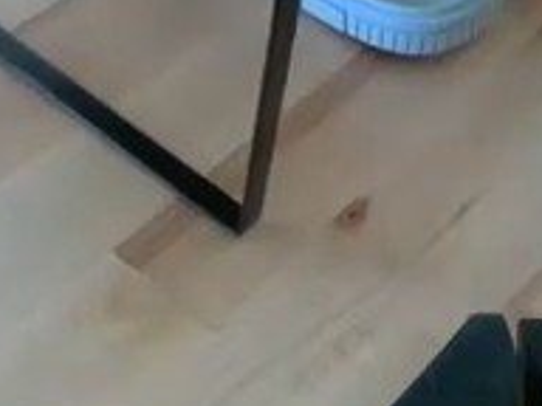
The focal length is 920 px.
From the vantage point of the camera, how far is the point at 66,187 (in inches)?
12.83

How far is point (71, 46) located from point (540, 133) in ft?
0.61

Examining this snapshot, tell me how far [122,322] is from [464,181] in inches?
5.27

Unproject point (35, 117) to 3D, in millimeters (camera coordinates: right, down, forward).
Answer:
(-81, -31, 342)

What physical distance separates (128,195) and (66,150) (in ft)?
0.09

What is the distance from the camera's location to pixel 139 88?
0.35 m

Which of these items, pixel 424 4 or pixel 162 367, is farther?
pixel 424 4

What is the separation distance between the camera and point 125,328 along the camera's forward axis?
29.8cm

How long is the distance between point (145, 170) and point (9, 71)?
0.07 m

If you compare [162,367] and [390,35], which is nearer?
[162,367]

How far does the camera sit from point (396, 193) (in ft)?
1.10

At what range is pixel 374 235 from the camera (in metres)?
0.32

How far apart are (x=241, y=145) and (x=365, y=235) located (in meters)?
0.06

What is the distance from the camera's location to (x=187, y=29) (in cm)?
37.3

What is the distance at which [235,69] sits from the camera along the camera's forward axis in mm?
363

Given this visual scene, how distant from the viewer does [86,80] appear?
1.162ft

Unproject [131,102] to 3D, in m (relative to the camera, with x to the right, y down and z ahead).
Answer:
(-0.049, -0.037, 0.349)

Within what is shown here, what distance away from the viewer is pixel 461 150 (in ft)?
1.15

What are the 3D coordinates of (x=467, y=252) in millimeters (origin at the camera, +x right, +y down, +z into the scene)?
(71, 18, 324)
